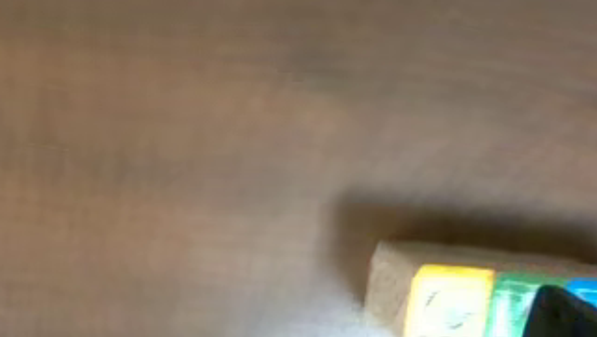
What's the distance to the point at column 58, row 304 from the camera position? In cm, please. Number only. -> 21
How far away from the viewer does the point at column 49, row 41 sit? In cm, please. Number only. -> 19
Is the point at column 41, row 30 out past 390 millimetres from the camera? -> no
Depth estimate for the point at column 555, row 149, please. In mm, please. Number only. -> 269
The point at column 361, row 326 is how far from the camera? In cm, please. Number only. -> 25
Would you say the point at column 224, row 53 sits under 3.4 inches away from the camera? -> no
